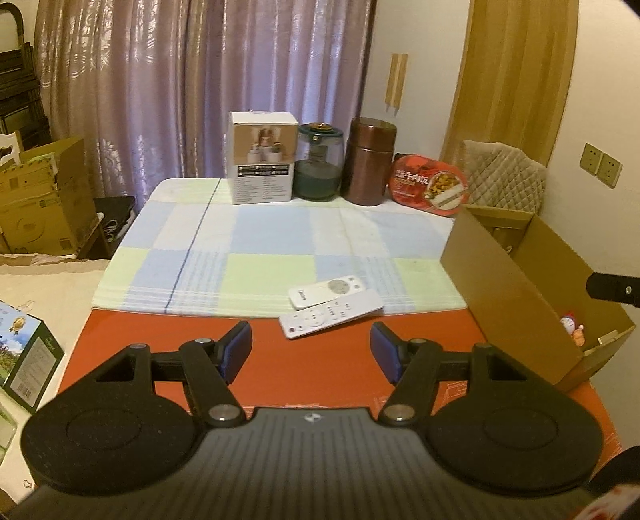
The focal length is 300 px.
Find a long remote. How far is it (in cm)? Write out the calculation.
Pixel: (347, 307)
Edge pixels: (282, 329), (380, 297)
Apparent size = sqrt((380 - 282)^2 + (329 - 297)^2) = 103 px
Real size: about 14.5 cm
Distance from the camera = focal length * real size / apparent size = 300 * 14.5 / 103 = 42.2 cm
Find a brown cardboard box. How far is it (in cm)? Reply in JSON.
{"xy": [516, 293], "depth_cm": 33.1}
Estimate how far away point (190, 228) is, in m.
0.539
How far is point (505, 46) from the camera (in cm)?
55.6
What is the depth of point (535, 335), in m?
0.290
